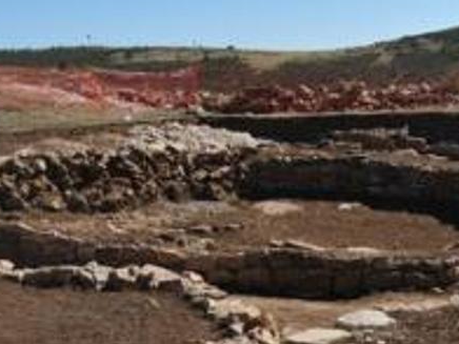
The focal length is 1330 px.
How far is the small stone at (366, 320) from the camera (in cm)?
858.6
